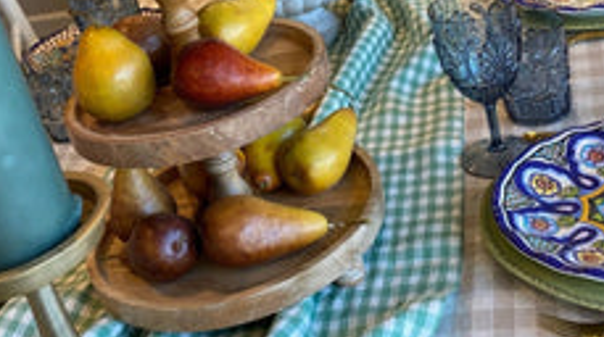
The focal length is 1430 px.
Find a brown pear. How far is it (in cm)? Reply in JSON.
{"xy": [257, 230], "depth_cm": 113.7}
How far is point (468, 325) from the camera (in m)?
1.15
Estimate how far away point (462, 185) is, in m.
1.33
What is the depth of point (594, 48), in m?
1.53
